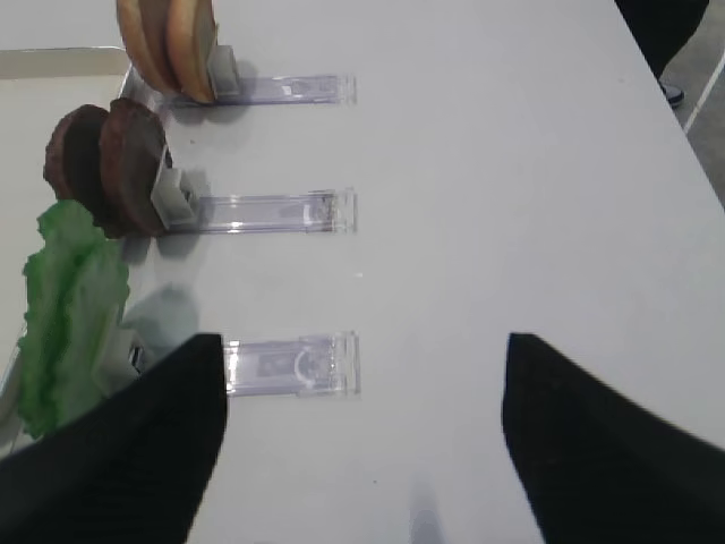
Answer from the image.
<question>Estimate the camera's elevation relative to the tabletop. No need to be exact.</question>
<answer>12 inches</answer>
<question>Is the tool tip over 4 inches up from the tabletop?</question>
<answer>Yes</answer>
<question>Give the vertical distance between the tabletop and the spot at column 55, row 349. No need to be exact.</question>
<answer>3 inches</answer>
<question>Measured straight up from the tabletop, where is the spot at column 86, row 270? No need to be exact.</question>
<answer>3 inches</answer>
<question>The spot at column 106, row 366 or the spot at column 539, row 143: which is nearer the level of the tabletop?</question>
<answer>The spot at column 539, row 143</answer>
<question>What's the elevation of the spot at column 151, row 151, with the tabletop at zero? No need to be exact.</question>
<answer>2 inches</answer>
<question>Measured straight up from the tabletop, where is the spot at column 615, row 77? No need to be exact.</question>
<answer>0 inches</answer>
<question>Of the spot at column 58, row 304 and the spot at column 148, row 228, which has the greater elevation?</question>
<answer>The spot at column 58, row 304</answer>
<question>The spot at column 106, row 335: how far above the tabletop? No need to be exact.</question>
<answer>2 inches</answer>
